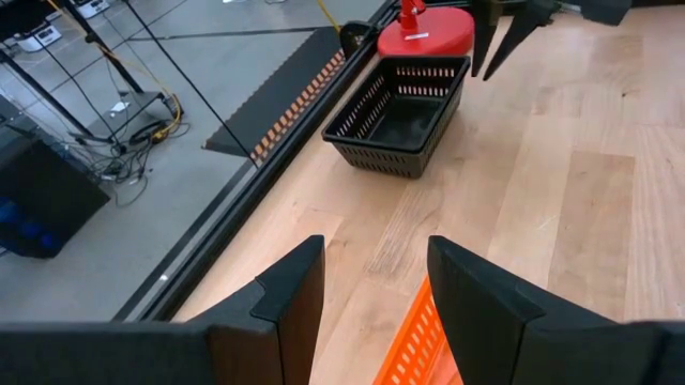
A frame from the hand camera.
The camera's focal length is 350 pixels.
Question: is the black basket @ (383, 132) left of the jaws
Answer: no

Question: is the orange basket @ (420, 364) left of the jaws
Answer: no

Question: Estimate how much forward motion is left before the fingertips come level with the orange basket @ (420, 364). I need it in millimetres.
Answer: 86 millimetres

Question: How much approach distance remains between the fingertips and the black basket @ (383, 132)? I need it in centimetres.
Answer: 33.5 centimetres

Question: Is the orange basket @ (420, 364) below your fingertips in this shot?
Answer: yes

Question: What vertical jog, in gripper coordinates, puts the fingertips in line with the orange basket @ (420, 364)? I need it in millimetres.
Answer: down 133 millimetres

